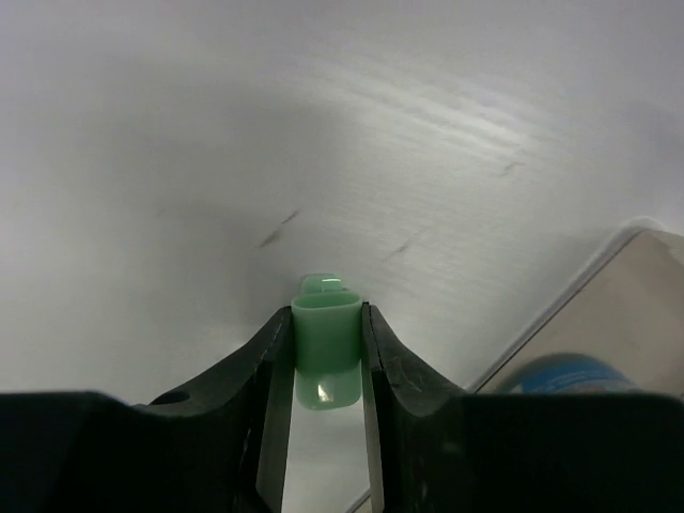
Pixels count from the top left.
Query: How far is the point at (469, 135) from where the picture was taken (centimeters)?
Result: 13.6
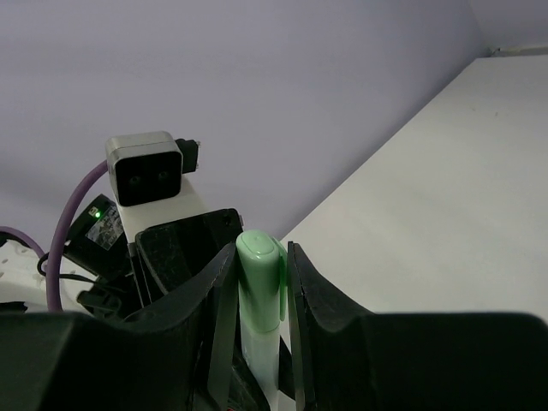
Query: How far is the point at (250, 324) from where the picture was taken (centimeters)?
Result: 15.9
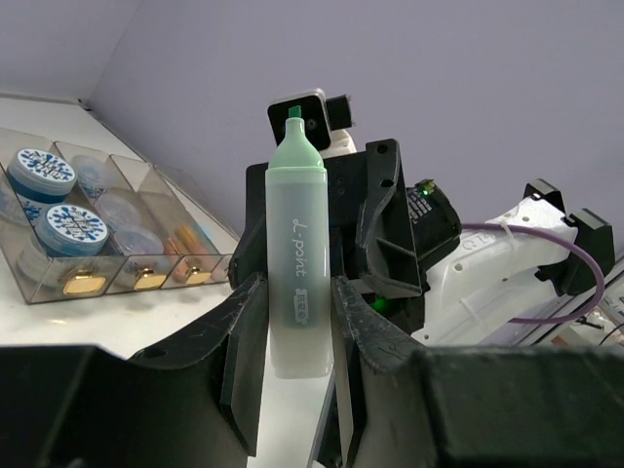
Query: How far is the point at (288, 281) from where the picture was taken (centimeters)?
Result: 14.2
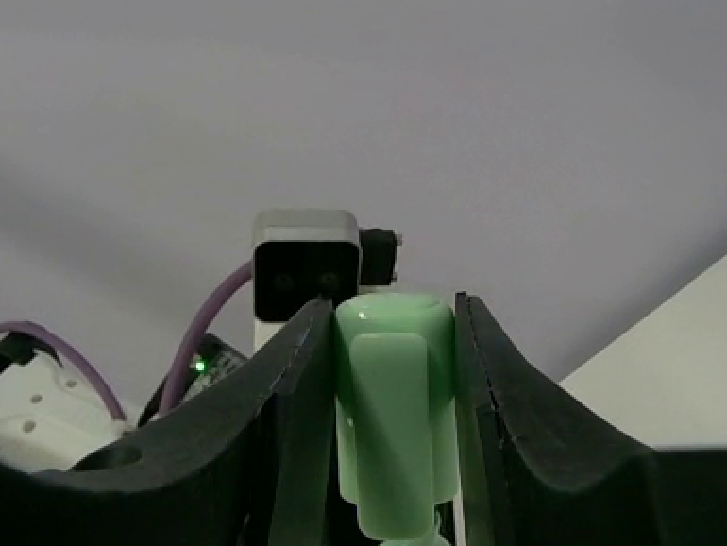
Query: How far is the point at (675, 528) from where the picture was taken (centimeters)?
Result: 3.1
